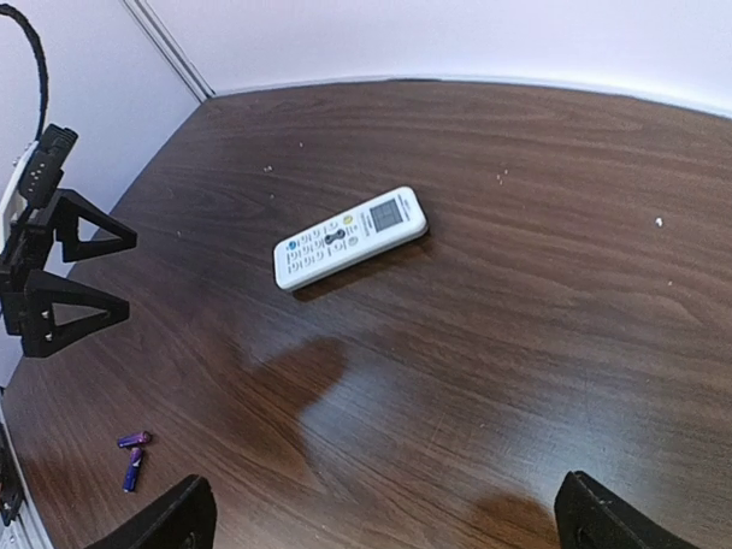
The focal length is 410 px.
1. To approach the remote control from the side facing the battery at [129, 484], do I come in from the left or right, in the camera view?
left
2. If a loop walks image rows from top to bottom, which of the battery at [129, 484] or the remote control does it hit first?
the remote control
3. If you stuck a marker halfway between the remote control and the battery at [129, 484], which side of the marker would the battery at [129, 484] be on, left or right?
left
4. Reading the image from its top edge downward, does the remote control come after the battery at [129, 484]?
no
